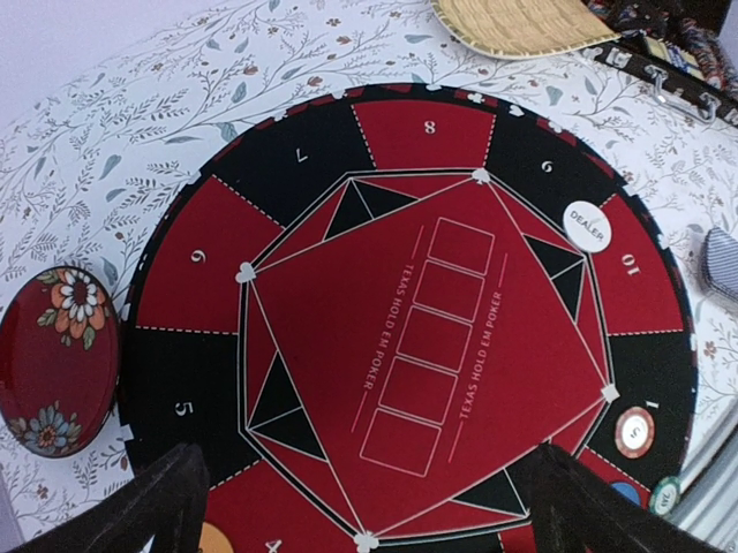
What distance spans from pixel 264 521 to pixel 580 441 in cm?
22.6

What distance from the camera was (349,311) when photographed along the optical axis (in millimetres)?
271

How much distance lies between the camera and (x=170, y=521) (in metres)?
0.076

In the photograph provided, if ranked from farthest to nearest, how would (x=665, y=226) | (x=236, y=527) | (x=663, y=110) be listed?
(x=663, y=110) > (x=665, y=226) > (x=236, y=527)

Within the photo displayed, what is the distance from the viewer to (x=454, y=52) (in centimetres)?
37.0

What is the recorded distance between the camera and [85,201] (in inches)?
12.18

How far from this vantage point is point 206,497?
92 mm

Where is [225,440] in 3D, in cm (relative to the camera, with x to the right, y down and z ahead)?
(-9.5, 11.5, 23.9)

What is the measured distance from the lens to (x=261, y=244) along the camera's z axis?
0.949 feet

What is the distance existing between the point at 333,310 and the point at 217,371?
0.093 meters

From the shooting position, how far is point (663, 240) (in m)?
0.292

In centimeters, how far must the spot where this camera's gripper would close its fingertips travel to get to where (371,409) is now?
15.9

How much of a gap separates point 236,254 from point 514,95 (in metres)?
0.303

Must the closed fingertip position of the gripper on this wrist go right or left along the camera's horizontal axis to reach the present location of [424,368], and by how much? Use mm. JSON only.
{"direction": "right", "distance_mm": 39}

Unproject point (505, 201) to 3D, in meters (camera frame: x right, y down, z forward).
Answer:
(0.113, -0.057, 0.302)

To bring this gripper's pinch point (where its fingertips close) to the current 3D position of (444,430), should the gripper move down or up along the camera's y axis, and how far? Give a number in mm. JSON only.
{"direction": "down", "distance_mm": 53}

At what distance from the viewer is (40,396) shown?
23.8cm

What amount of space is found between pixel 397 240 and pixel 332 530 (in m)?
0.210

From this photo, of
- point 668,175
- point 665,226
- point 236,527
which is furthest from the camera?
point 668,175

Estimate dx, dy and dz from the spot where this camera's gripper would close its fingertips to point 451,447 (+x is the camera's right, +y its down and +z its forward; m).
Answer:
(0.056, 0.065, 0.145)

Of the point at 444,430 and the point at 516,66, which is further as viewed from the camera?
the point at 516,66

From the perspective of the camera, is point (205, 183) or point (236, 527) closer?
point (236, 527)

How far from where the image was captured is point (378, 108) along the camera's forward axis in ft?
1.102

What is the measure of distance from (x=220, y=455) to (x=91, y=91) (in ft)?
1.438

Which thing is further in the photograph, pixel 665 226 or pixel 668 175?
pixel 668 175

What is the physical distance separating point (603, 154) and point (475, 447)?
295 mm

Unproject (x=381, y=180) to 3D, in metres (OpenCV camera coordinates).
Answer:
(0.012, -0.073, 0.308)
